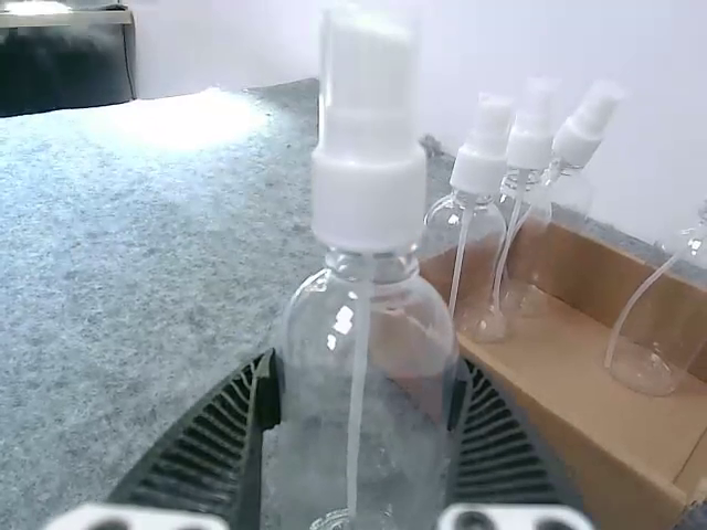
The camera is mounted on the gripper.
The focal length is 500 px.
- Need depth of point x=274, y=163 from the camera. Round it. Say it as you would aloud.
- fifty-two centimetres
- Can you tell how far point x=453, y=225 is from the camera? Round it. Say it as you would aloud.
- twenty-five centimetres
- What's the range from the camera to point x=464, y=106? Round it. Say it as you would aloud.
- fifty-seven centimetres
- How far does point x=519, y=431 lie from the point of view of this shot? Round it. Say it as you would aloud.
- ten centimetres
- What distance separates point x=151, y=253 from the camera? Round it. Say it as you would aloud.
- thirty-six centimetres
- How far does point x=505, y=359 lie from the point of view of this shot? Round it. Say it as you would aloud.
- thirty-one centimetres
